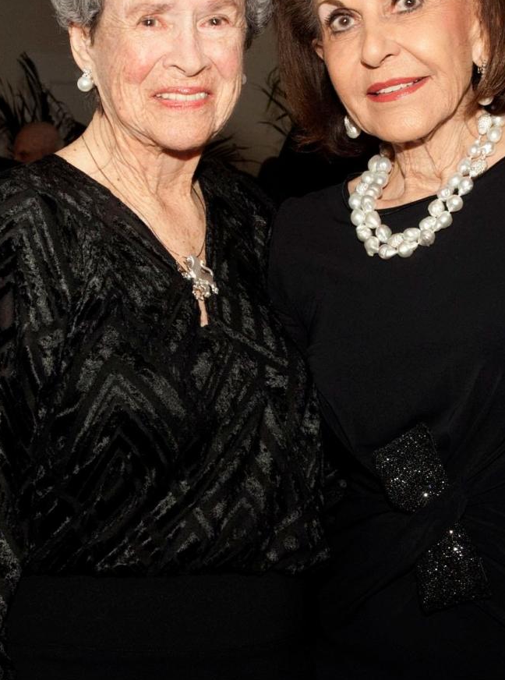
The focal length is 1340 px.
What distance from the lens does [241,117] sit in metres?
8.43

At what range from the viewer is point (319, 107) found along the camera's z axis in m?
2.12

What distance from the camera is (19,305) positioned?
1569mm

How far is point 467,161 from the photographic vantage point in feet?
6.04

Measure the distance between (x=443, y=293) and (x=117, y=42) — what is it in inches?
21.1

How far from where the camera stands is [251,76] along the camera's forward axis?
8.26 metres

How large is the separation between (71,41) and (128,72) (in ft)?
0.44

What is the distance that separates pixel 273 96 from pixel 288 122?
1032 millimetres

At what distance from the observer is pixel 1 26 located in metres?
10.2

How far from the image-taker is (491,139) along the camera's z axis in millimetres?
1842

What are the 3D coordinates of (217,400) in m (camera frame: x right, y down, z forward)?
(-0.04, 0.08, 1.67)

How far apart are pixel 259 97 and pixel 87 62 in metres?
6.70

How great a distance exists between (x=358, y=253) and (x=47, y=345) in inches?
20.4

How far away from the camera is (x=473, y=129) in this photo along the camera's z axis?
6.18ft

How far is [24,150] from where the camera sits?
7.45 m

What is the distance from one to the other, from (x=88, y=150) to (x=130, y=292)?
245 mm

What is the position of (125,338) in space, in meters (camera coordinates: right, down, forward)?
(-0.15, 0.00, 1.63)

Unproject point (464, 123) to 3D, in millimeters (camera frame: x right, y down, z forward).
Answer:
(297, -303, 1888)
